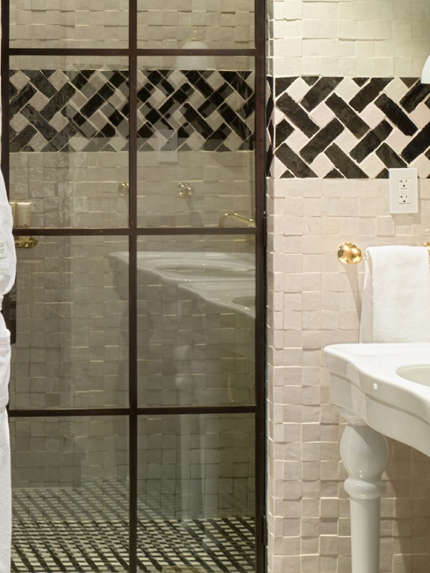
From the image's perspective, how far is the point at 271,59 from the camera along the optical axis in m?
3.91

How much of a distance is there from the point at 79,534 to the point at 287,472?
0.64m

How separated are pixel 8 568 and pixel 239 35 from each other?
65.2 inches

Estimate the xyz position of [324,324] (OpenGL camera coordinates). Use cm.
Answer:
(32, -11, -394)

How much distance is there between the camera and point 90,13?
12.9 feet

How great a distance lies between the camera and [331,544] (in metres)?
3.99

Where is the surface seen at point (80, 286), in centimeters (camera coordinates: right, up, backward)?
(-39, 0, -397)

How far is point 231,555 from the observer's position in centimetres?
408

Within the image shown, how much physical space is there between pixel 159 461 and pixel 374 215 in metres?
0.96

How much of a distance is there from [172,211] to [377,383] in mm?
957

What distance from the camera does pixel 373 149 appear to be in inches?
155

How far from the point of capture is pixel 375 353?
12.0 feet

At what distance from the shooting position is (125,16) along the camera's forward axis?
3.95 m

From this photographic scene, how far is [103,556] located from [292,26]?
1.64 metres

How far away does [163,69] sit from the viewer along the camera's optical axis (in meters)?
3.97

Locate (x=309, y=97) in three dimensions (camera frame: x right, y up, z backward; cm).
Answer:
(27, 54, -391)

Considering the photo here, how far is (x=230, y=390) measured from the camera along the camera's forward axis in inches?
159

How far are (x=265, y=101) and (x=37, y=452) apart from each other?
1.22 metres
